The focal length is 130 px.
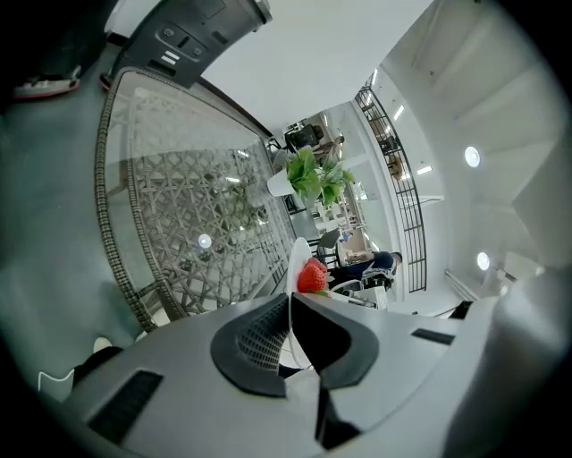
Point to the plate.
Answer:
(294,264)

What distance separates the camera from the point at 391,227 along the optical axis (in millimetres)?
3787

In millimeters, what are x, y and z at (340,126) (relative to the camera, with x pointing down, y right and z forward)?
(-3727, 1913, 4076)

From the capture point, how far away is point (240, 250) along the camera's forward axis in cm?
32.4

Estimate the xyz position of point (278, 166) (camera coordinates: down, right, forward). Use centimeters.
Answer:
(-35.1, -5.3, 73.0)

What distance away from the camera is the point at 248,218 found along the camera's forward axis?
0.387m

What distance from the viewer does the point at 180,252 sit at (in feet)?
0.607

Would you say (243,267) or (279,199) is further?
(279,199)

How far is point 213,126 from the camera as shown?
1.019ft

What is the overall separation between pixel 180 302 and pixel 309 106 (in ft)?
10.638

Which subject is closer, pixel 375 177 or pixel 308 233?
pixel 308 233

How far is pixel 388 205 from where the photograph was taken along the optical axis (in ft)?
12.276

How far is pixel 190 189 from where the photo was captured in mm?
230

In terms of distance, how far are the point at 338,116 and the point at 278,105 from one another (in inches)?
139.32

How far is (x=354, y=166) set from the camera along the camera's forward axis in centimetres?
412.1

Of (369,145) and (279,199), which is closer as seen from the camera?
(279,199)

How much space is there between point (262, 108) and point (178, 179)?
258.4 centimetres

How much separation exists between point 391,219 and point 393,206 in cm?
44.3
